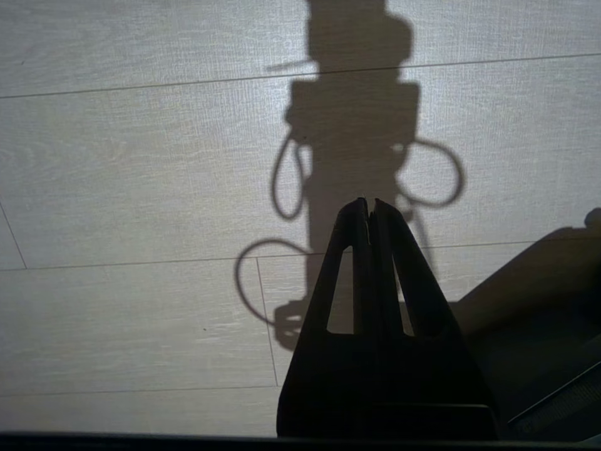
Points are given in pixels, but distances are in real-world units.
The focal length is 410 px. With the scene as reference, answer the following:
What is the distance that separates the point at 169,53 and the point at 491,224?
38.3cm

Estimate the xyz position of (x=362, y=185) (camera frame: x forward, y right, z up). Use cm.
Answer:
(44.0, 6.8, 4.4)

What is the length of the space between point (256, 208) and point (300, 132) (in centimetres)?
9.9

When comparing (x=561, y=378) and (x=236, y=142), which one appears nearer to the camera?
(x=561, y=378)

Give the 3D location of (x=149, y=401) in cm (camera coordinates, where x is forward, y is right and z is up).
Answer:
(58.9, -21.3, -24.9)

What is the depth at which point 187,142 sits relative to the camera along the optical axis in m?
0.441

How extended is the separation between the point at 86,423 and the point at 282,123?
533 mm

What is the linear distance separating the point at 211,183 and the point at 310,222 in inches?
4.63

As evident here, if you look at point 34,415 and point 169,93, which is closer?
point 169,93

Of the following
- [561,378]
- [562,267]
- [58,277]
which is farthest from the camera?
[58,277]

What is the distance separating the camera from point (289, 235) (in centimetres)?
47.0

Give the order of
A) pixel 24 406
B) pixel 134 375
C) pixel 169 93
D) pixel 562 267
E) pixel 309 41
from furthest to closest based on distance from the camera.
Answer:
1. pixel 24 406
2. pixel 134 375
3. pixel 562 267
4. pixel 169 93
5. pixel 309 41

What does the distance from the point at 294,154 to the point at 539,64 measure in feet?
0.849

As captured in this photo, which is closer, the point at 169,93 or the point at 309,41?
the point at 309,41

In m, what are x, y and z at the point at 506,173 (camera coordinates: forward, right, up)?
(0.421, 0.221, 0.056)

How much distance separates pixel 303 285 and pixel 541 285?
11.26 inches

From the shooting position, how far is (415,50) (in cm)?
38.7

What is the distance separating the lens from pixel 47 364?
58.1 cm

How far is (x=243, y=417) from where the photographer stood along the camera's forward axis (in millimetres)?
583

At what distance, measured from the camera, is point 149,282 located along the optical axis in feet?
1.679

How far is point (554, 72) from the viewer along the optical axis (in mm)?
380

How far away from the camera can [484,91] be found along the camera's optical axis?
393 millimetres

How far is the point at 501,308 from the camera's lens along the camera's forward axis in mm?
479
